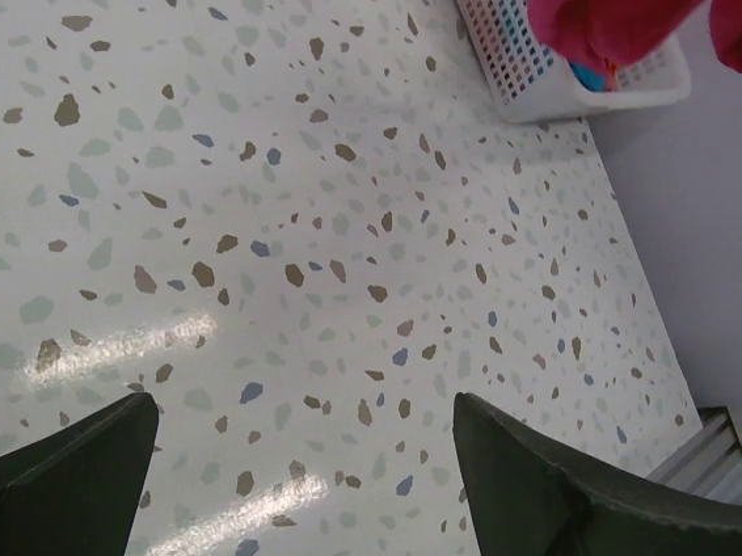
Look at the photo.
- can u tell if the pink cloth at pixel (589,32) is left or right of gripper
a) right b) left
- a) right
